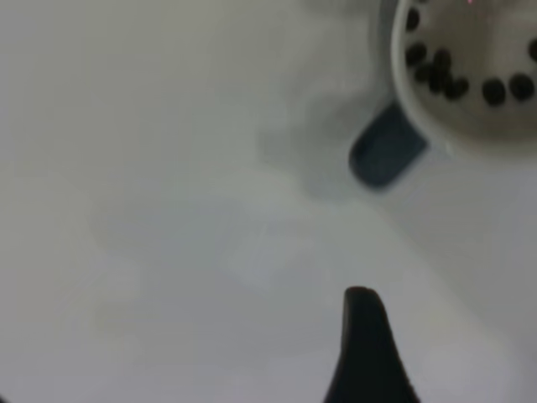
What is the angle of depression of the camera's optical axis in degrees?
about 65 degrees
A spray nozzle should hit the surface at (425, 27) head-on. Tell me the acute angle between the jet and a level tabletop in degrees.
about 89 degrees
